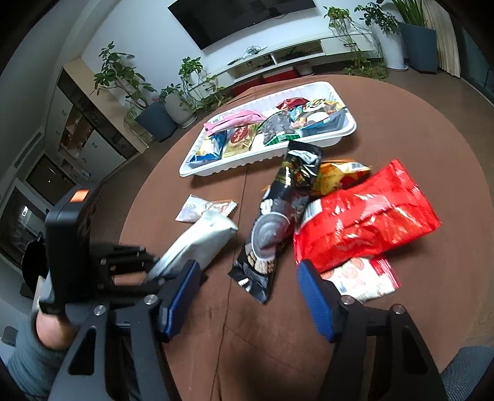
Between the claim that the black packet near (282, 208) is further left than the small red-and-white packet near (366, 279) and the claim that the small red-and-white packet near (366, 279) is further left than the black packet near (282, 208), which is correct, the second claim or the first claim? the first claim
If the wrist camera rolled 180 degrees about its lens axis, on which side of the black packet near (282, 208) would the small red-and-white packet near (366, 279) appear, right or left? left
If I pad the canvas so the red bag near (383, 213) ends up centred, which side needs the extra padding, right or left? right
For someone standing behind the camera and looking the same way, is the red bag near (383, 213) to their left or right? right
